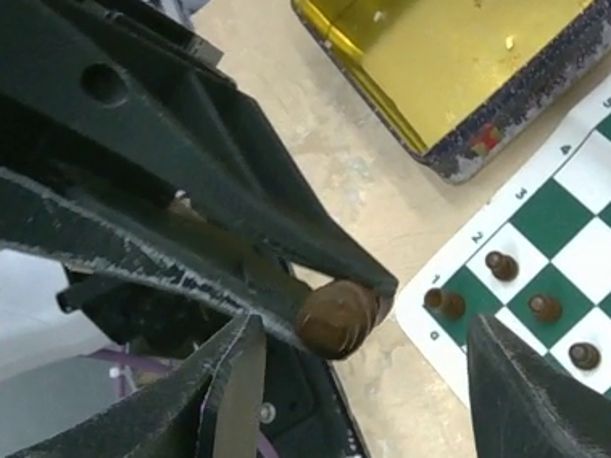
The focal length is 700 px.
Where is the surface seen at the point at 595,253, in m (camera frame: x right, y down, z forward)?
(0.165, 0.014, 0.385)

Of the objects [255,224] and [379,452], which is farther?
[379,452]

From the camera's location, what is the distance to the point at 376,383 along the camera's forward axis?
17.31 inches

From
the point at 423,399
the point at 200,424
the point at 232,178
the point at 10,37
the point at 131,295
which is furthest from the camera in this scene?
the point at 423,399

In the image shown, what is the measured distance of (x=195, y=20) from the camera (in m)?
0.612

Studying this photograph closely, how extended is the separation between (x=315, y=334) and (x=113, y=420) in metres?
0.073

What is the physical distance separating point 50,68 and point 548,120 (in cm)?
34.0

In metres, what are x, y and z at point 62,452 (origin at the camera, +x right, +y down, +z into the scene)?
(-0.026, 0.024, 0.078)

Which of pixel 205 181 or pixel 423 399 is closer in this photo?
pixel 205 181

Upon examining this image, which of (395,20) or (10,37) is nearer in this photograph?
(10,37)

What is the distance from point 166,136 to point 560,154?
0.313 m

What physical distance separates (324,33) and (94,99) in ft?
1.183

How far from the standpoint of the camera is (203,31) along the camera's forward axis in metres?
0.604

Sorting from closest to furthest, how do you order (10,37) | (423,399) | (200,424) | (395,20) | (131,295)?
(200,424) < (10,37) < (131,295) < (423,399) < (395,20)

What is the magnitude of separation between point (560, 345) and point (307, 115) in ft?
0.818

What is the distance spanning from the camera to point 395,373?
17.08 inches

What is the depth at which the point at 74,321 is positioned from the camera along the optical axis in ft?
1.255

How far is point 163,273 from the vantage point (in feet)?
0.547

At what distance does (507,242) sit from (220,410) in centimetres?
34.2

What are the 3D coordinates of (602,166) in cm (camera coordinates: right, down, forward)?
(17.3, -3.6, 39.4)

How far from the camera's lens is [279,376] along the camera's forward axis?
46.4 cm

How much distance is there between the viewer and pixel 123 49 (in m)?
0.171

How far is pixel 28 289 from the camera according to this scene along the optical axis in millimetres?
381
